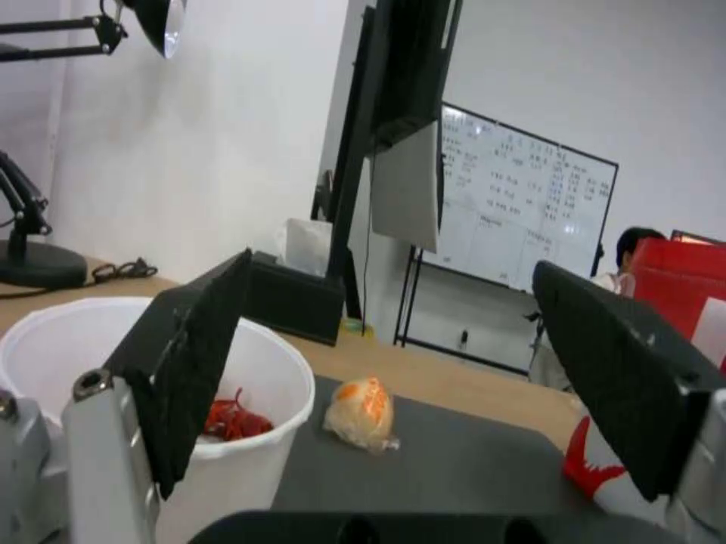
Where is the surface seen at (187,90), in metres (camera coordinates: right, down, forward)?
(-0.379, -0.293, 0.787)

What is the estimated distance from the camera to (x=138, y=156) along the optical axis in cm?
78.6

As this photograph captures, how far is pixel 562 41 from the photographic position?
116.75 inches

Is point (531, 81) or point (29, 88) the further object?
point (531, 81)

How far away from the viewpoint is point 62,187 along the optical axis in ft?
2.531

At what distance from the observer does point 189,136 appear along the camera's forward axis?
0.796 metres

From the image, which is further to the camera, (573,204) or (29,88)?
(573,204)

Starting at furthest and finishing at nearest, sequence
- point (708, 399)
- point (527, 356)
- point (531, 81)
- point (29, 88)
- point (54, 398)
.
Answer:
point (527, 356)
point (531, 81)
point (29, 88)
point (54, 398)
point (708, 399)

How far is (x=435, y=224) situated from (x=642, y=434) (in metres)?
1.829

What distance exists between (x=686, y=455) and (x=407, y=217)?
6.408 ft

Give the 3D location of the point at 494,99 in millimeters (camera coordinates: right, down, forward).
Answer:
(1063, -1048, 2971)

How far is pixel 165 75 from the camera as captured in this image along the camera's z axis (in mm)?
778

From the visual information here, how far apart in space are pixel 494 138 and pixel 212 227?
2.623 m

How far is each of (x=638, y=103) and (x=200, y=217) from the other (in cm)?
364.4

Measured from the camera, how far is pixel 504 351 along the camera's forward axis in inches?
131.70

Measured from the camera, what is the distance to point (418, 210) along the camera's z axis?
6.353ft

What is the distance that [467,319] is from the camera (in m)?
3.266

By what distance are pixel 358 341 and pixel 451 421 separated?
0.283 m

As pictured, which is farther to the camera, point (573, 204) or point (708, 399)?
point (573, 204)

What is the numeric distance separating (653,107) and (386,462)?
12.432 ft

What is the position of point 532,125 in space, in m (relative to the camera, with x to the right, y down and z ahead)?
(1.401, -0.902, 3.020)

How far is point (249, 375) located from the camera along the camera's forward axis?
0.408m

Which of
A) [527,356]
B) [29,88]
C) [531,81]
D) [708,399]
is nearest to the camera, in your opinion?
[708,399]
